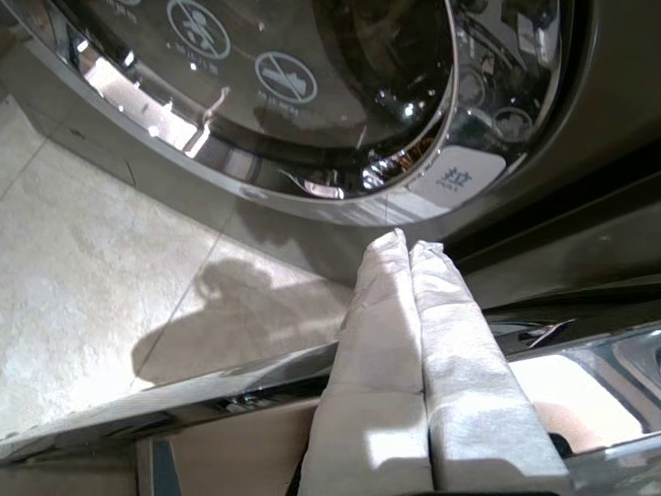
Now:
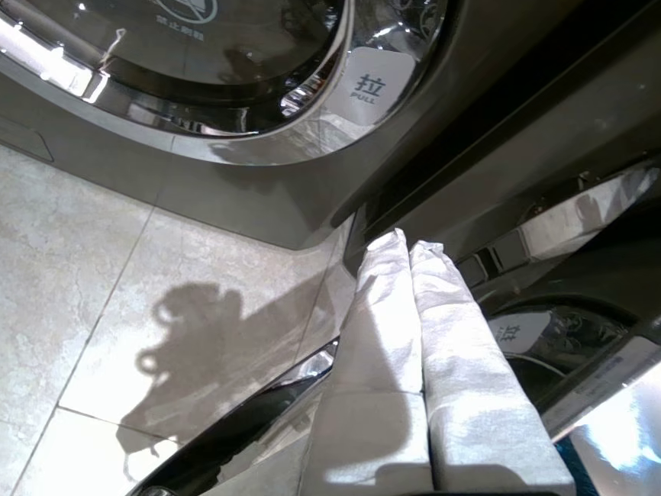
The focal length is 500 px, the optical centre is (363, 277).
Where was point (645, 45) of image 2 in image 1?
out of view
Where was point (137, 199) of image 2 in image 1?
[207, 225]
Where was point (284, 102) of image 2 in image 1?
[366, 172]
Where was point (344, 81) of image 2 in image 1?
[432, 171]
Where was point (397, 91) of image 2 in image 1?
[481, 185]
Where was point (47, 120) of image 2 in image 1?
[136, 152]
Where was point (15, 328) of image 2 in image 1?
[83, 339]
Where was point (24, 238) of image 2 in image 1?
[100, 254]
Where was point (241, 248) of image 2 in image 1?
[299, 280]
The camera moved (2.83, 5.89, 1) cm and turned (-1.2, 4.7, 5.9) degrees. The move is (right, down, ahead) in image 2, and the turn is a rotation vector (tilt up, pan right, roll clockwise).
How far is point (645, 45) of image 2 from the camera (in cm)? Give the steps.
Same point in image 1: out of view, so can't triangulate
Depth ≈ 36.2 cm
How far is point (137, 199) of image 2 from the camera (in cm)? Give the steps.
Same point in image 1: (207, 225)
Lens distortion: small
With the camera's turn undone = (207, 225) rotated by (1.2, -4.7, -5.9) degrees = (155, 232)
Parallax in y = 232 - 199 = 33 px
Pixels from centre = 232 - 277 = -45 px
Depth = (focal length * move down - pixels from centre * move ahead) / parallax = (500 * 5.89 - (-45) * 1) / 33 = (2945 - (-45)) / 33 = 2990 / 33 = 90.6 cm
